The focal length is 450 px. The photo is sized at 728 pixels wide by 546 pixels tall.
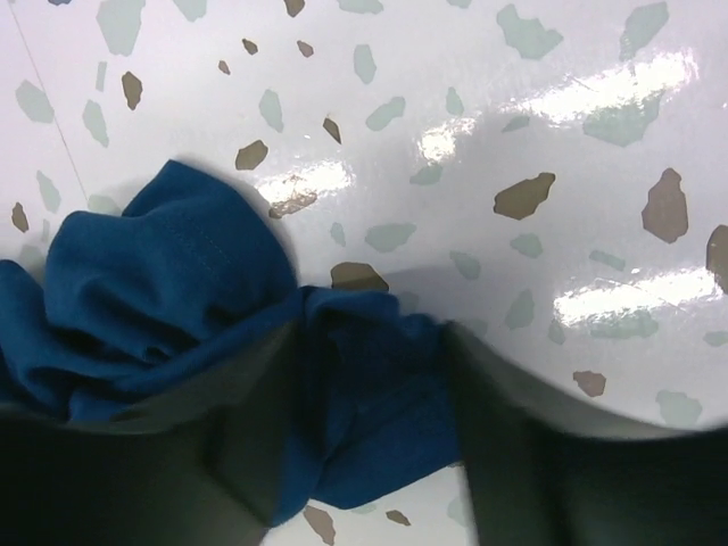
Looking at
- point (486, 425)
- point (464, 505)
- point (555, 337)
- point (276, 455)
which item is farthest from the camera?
point (464, 505)

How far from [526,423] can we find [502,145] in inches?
3.56

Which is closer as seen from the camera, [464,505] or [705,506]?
[705,506]

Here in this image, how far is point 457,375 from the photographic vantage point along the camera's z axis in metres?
0.130

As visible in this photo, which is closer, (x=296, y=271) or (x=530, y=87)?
(x=530, y=87)

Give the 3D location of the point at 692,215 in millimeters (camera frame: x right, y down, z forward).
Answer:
(92, -19, 127)

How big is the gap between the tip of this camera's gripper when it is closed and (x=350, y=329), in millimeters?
7

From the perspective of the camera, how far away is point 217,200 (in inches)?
6.07

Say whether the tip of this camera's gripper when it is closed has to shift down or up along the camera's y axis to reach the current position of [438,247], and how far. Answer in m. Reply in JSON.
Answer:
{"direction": "up", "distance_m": 0.029}

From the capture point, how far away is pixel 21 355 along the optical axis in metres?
0.161

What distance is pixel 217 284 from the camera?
14.8 centimetres

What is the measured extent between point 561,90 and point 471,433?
99 millimetres

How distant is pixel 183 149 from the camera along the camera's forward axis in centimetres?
16.2

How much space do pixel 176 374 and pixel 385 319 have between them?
0.243 feet

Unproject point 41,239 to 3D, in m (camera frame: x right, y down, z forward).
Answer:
(-0.143, -0.017, 0.190)

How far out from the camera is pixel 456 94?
135 millimetres

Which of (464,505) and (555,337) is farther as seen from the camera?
(464,505)

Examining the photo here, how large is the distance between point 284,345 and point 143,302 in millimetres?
56

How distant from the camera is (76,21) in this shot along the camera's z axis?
0.160 meters

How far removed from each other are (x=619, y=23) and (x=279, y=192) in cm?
11.4

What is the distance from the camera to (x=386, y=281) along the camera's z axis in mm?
156

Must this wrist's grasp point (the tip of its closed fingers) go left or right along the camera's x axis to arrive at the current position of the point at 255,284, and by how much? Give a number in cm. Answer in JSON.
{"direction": "left", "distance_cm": 3.9}

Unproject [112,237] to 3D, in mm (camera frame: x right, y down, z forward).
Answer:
(-88, -14, 149)

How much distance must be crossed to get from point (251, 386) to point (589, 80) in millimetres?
121

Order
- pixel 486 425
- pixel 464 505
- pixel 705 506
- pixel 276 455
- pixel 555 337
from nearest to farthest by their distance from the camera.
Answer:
pixel 705 506 → pixel 486 425 → pixel 276 455 → pixel 555 337 → pixel 464 505

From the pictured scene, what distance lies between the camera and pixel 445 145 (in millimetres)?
139

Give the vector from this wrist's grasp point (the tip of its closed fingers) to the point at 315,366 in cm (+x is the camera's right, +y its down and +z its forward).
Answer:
(-1.9, 1.2, 0.6)
